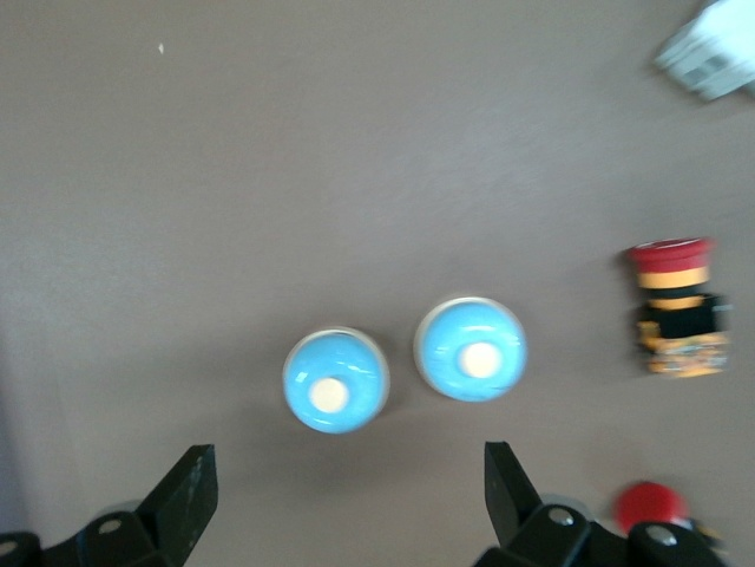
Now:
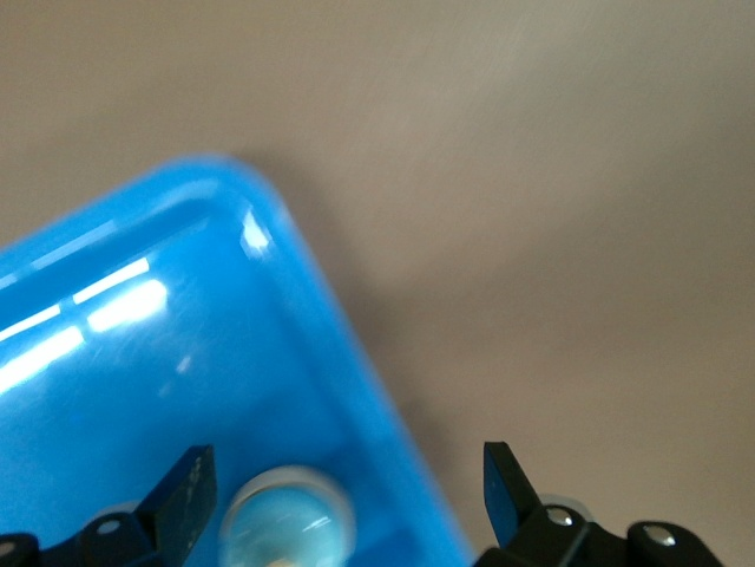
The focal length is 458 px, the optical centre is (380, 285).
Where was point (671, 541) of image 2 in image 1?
on the gripper
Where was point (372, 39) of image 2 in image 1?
[30, 185]
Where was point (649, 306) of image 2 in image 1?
[193, 436]
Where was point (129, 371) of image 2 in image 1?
out of view
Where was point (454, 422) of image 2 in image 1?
[27, 476]
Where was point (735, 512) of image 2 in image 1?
out of view
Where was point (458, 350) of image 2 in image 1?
[42, 422]
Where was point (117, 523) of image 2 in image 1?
on the gripper
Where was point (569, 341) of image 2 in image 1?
[126, 443]
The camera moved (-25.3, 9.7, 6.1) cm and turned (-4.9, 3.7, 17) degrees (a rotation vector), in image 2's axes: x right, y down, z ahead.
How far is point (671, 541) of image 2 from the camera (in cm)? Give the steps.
In image 1: it moves with the camera, so can't triangulate
Depth by eye ≈ 9.2 cm
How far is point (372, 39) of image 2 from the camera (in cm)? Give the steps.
In image 1: (30, 185)
Lens distortion: small
Corrected for the turn = (30, 185) rotated by (4.9, -3.7, -17) degrees = (-45, 257)
Parallax in x = -45 - 372 = -417 px
Pixels from centre = -45 - 380 = -425 px
Depth = (focal length · move right - pixels from centre · move ahead) / parallax = (458 · (-25.3) - (-425) · 6.1) / (-417) = (-11587.4 - (-2592.5)) / (-417) = -8994.9 / (-417) = 21.6 cm
